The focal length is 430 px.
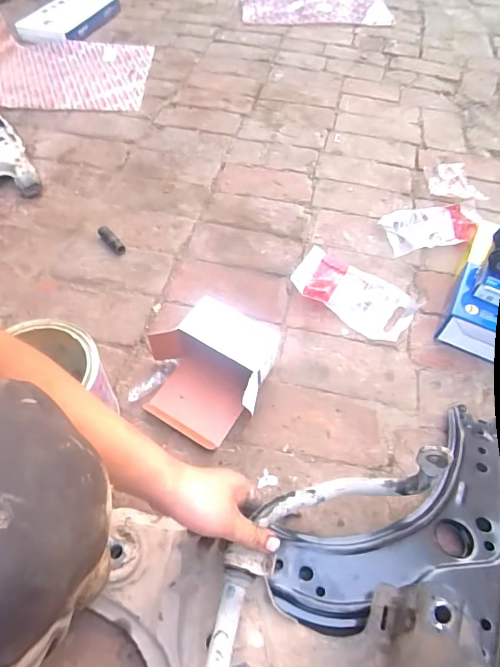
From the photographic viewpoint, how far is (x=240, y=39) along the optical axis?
145.5 centimetres

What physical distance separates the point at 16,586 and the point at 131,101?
132.2 centimetres

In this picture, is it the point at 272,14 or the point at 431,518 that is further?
the point at 272,14

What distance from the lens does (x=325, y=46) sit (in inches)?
55.09

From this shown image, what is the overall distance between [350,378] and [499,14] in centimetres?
161.6

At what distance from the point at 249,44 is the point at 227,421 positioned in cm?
133.0

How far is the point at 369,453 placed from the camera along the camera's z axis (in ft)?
2.172

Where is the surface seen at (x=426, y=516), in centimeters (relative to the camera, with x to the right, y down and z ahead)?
(23.1, 23.9, 56.3)

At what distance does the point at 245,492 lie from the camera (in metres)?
0.462

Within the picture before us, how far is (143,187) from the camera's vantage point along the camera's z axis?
1024 mm

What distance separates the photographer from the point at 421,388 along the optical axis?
72.6 cm

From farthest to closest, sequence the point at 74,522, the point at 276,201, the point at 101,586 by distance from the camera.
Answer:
1. the point at 276,201
2. the point at 101,586
3. the point at 74,522

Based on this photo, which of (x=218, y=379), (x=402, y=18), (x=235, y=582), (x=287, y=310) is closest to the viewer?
(x=235, y=582)

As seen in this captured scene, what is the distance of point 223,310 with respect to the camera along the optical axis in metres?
0.689

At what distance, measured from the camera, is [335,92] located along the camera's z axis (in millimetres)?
1247

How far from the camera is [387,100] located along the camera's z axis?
4.033ft

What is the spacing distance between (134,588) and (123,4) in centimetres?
197.8

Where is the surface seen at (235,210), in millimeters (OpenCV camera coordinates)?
(-33, -274, 964)

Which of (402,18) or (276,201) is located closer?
(276,201)

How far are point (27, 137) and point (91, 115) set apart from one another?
0.184 m

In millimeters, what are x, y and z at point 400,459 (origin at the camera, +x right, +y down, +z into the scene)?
(229, 192, 657)

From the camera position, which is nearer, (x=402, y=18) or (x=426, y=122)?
(x=426, y=122)

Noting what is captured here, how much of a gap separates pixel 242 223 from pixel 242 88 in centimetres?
59.2
